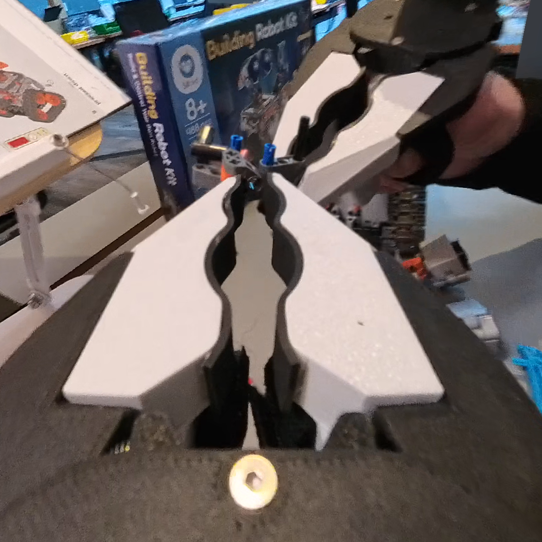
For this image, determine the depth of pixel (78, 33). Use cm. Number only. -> 379.9
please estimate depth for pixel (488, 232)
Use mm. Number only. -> 405
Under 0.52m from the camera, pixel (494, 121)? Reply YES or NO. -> YES
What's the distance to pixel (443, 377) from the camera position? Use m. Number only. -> 0.071
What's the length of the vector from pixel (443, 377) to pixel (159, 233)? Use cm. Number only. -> 7.1
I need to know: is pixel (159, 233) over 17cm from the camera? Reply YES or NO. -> NO
